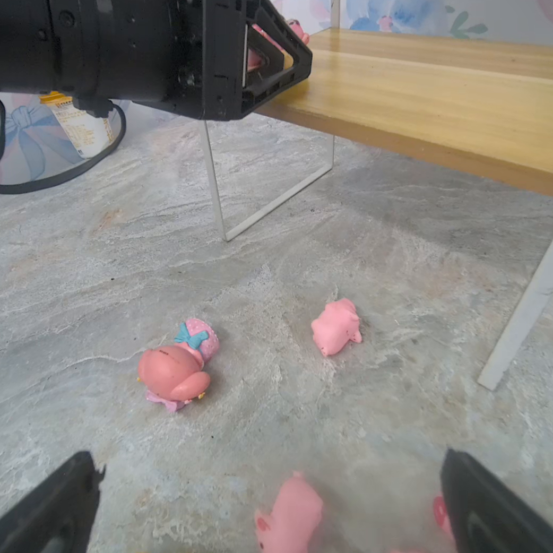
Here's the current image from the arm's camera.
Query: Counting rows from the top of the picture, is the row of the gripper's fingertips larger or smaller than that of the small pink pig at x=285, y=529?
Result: The row number is smaller for the gripper's fingertips.
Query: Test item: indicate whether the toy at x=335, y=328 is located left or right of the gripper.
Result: From what I can see, right.
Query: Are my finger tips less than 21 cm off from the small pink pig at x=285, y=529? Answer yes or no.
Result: yes
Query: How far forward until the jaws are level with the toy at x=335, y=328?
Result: About 16.9 cm along the axis.
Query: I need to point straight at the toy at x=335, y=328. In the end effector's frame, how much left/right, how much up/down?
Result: Shift 4.5 cm right and 7.7 cm down.
